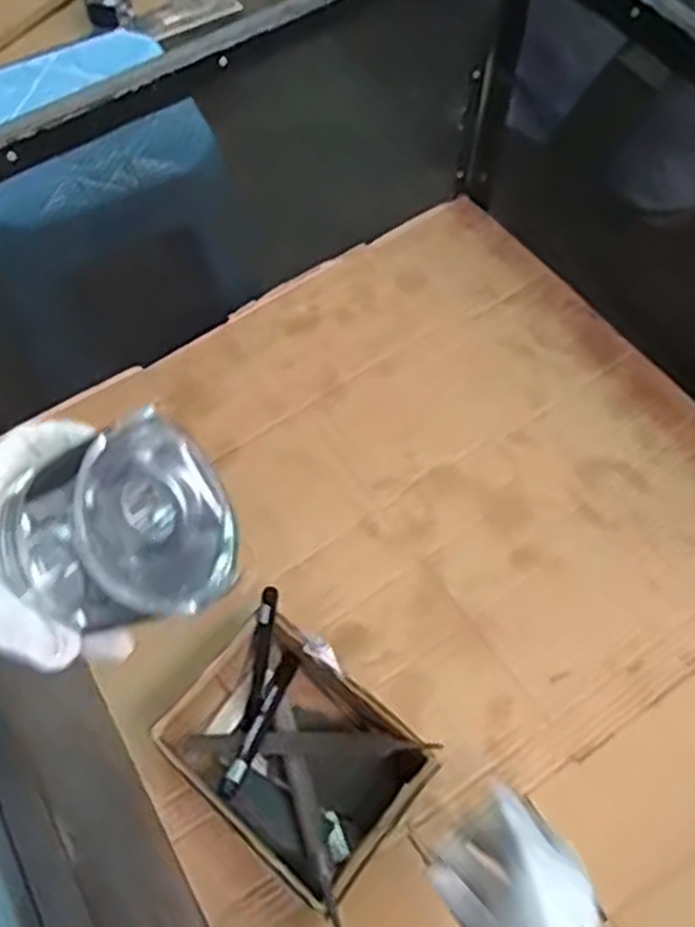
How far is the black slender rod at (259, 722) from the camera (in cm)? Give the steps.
Edge pixels: (292, 655), (223, 799)
True span ≈ 14.1 cm
Span in the image = sqrt((292 - 223)^2 + (799 - 655)^2) = 160 px
Focal length ≈ 840 px
Distance from the camera = focal length * true span / span in the image = 840 * 14.1 / 160 = 74.0 cm
